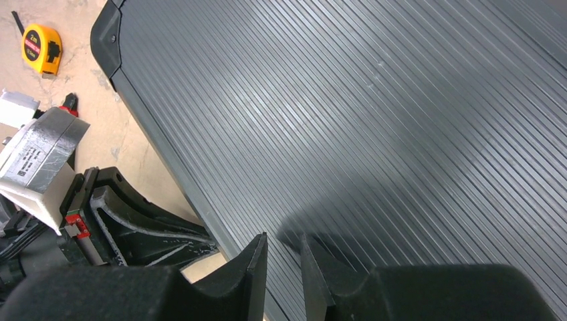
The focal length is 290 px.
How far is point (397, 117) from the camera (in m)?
0.131
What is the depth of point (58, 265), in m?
0.206
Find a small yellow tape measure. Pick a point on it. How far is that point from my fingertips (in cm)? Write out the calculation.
Where the fingertips would meet: pixel (284, 236), depth: about 14.6 cm
Small yellow tape measure: pixel (42, 47), depth: about 37.1 cm
Ahead = object depth - fingertip depth = 37.1 - 14.6 = 22.5 cm
Right of the fingertips: about -31.6 cm
Down from the fingertips: about -18.7 cm
Total distance = sqrt(ahead^2 + right^2 + down^2) = sqrt(22.5^2 + (-31.6)^2 + (-18.7)^2) = 43.1 cm
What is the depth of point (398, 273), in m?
0.034
